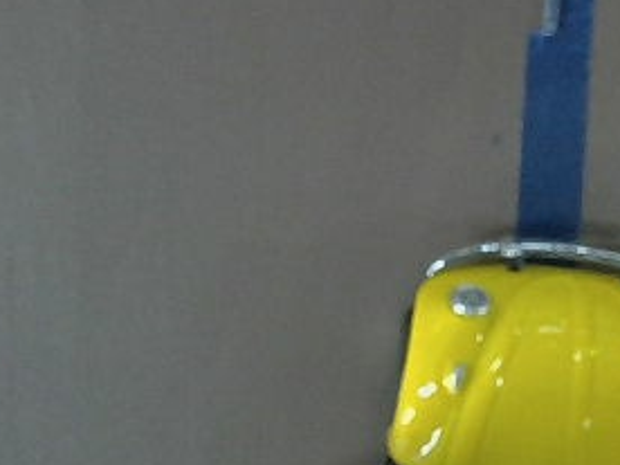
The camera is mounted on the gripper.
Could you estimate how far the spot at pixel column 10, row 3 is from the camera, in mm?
159 millimeters.
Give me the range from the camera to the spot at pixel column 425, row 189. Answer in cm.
16.1 centimeters.
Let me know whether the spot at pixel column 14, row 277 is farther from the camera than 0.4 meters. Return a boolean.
False
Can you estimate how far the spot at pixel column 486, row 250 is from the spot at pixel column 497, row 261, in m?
0.003 meters.
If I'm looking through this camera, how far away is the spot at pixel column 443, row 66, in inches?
6.2 inches.
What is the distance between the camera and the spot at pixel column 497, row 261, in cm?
15.6 centimeters.
